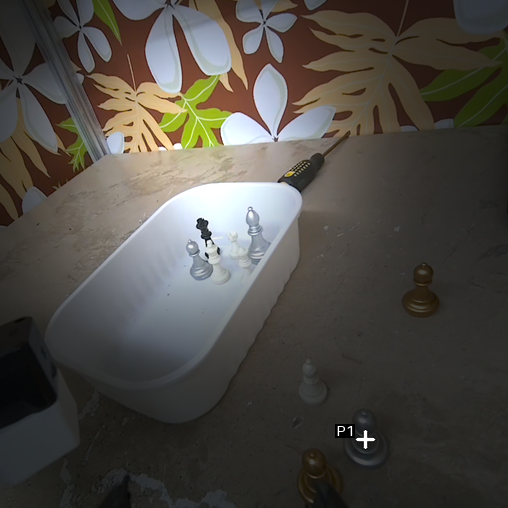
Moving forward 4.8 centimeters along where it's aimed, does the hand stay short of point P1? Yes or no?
yes
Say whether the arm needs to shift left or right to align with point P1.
right
